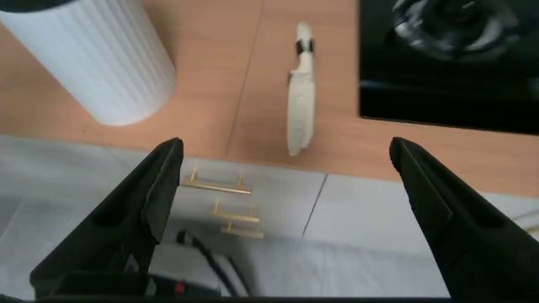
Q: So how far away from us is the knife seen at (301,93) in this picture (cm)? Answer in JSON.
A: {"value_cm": 43.1}
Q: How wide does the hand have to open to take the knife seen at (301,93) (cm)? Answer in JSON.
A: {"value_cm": 4.4}
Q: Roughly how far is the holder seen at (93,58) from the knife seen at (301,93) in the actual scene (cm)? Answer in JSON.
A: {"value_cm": 28.3}
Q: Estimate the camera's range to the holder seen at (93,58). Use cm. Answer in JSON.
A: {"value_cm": 32.5}
